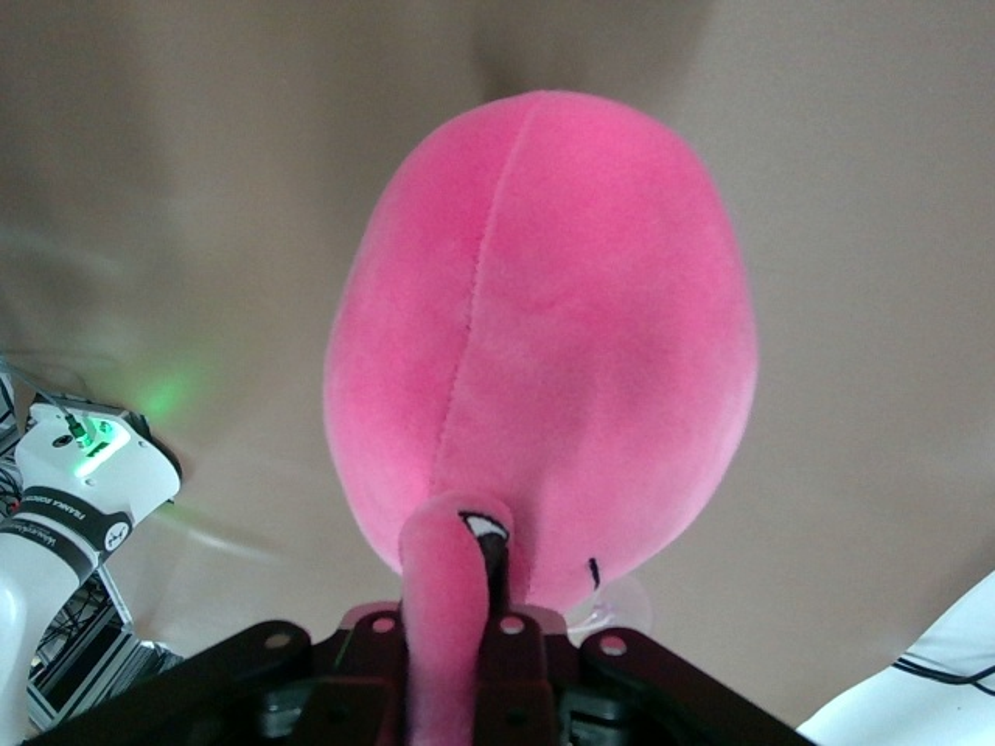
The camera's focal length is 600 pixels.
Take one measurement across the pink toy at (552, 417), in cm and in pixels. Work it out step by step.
Real size ≈ 19.8 cm
Endpoints: (470, 112), (597, 583)
Apparent size = √((597 - 470)² + (583 - 112)²) = 488 px
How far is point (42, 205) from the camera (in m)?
0.58
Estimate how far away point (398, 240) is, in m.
0.22
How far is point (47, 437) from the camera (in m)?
0.80
